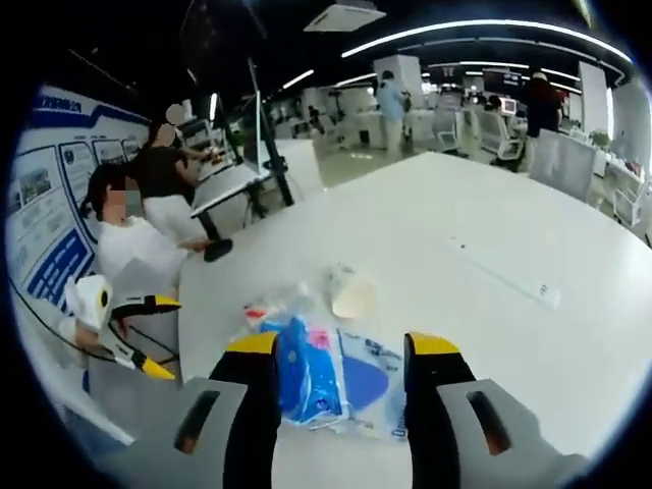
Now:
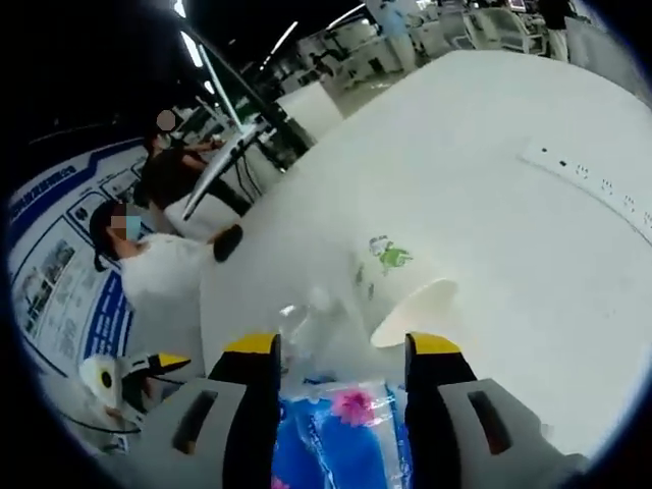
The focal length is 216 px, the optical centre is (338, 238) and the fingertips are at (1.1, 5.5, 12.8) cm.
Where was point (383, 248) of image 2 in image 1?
[344, 267]
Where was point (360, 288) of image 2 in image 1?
[330, 282]
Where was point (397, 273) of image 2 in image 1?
[349, 277]
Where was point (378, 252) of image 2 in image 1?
[341, 268]
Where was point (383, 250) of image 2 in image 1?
[343, 268]
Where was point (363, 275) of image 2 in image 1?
[333, 276]
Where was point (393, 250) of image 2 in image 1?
[347, 269]
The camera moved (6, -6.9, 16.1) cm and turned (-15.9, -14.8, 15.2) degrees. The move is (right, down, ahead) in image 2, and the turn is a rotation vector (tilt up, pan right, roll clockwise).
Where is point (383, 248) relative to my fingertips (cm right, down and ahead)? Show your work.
Match in image 1: (344, 267)
Lens distortion: small
Corrected for the turn = (344, 267) rotated by (15.9, 14.8, -15.2) degrees = (401, 197)
Disparity in y = 197 − 248 = -51 px
Pixels from centre = 197 − 238 = -41 px
Depth = (focal length × move down − pixels from centre × move ahead) / disparity = (216 × (-6.9) − (-41) × 16.1) / (-51) = (-1490.4 − (-660.1)) / (-51) = -830.3 / (-51) = 16.3 cm
Right of the camera = (x − centre x) × depth / focal length = (383 − 338) × 16.3 / 216 = 3.4 cm
Down from the camera = (y − centre y) × depth / focal length = (248 − 238) × 16.3 / 216 = 0.8 cm
Offset = (right, down, depth) − fingertips = (3.4, 0.8, 16.3) − (1.1, 5.5, 12.8) = (2.3, -4.7, 3.5) cm
Is that point where the fingertips would close? no
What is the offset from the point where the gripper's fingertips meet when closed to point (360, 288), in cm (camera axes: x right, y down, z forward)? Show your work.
Match in image 1: (330, 282)
Lens distortion: small
Corrected for the turn = (330, 282) rotated by (15.9, 14.8, -15.2) degrees = (390, 215)
Disparity in y = 215 − 288 = -73 px
Pixels from centre = 215 − 238 = -23 px
Depth = (focal length × move down − pixels from centre × move ahead) / disparity = (216 × (-6.9) − (-23) × 16.1) / (-73) = (-1490.4 − (-370.3)) / (-73) = -1120.1 / (-73) = 15.3 cm
Right of the camera ≈ 1.7 cm
Down from the camera ≈ 3.6 cm
Offset = (right, down, depth) − fingertips = (1.7, 3.6, 15.3) − (1.1, 5.5, 12.8) = (0.6, -1.9, 2.5) cm
Is that point where the fingertips would close? no
